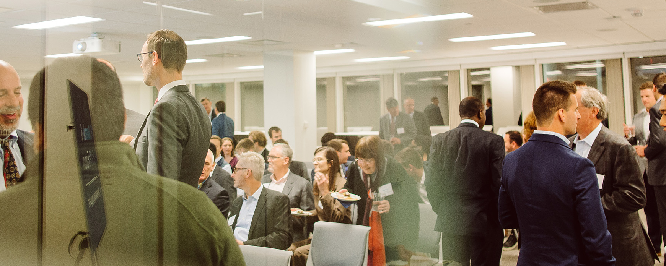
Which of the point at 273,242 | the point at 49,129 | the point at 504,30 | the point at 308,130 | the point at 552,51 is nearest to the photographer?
the point at 49,129

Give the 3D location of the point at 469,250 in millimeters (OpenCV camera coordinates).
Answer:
(883, 761, 3431)

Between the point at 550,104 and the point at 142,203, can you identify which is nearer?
the point at 142,203

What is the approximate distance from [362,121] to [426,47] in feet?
14.0

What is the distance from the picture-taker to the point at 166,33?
1535mm

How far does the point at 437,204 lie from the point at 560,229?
1.44 metres

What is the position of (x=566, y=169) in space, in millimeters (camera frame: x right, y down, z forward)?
(930, 146, 2153)

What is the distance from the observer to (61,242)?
3.76 feet

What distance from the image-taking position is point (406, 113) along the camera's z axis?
4279 mm

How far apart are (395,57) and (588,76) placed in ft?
22.8

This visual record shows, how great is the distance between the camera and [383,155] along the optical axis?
3.91m

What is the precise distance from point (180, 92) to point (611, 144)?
2.12m

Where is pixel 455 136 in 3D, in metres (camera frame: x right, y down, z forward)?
(0.82, 0.02, 3.57)

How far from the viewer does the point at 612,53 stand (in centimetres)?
1047

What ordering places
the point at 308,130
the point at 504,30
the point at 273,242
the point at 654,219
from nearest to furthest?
the point at 273,242
the point at 308,130
the point at 654,219
the point at 504,30

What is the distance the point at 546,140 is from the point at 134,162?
168 cm

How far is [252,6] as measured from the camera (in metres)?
3.11

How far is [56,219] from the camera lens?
1129 mm

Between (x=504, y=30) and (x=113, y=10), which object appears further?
(x=504, y=30)

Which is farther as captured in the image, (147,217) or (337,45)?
(337,45)

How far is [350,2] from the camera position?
18.1ft

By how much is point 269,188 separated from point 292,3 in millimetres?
3607

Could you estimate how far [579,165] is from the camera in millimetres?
2126
